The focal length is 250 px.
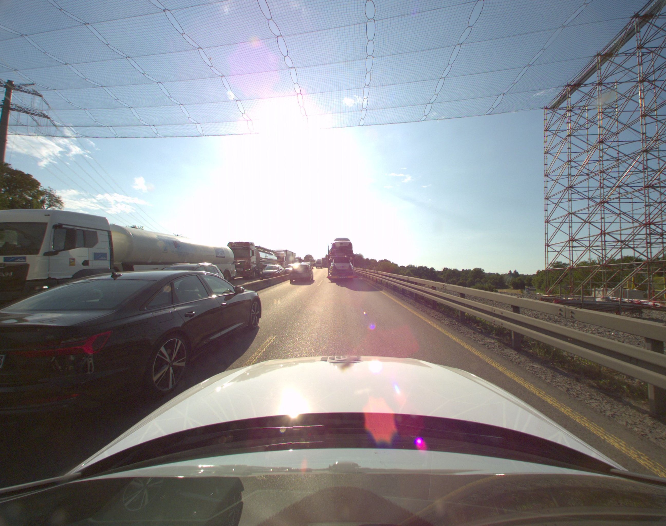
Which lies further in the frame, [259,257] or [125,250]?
[259,257]

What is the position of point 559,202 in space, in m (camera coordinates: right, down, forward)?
(17.55, -4.59, 19.71)

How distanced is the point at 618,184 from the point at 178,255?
97.7ft

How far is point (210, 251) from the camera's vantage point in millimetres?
17040

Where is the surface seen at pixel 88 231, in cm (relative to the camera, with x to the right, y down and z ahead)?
(-848, -102, 849)

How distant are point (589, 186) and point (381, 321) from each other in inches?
1009

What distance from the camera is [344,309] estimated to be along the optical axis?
840cm

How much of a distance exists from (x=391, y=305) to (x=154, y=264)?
10791 mm

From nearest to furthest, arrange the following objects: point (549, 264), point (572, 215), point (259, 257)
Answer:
point (572, 215)
point (549, 264)
point (259, 257)

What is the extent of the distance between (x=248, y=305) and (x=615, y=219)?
26289 millimetres

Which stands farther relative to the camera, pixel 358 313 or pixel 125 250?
pixel 125 250

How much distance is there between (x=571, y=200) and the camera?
1857 centimetres

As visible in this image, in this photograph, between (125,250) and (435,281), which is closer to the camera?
(435,281)

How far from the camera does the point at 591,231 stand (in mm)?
20471

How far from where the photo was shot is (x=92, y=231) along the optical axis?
8.64m

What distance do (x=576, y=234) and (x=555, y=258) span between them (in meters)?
2.50

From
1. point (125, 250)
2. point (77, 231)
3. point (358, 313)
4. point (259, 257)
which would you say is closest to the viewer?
point (358, 313)

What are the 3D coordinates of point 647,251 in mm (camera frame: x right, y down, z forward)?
(16365, -511, 13166)

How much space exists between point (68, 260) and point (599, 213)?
1168 inches

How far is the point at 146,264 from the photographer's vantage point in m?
11.4

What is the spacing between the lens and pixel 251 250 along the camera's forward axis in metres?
24.7

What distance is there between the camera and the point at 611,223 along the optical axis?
1859 cm

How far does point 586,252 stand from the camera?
56.0 ft
